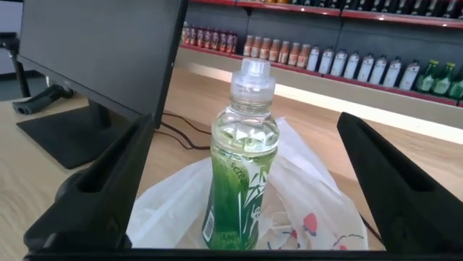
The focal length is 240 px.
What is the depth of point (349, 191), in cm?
40.6
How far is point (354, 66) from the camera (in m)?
1.652
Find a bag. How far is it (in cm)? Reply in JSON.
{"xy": [309, 217], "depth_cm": 28.8}
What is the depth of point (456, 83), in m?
1.413
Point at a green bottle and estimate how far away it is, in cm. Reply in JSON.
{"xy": [443, 82], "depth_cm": 141.0}
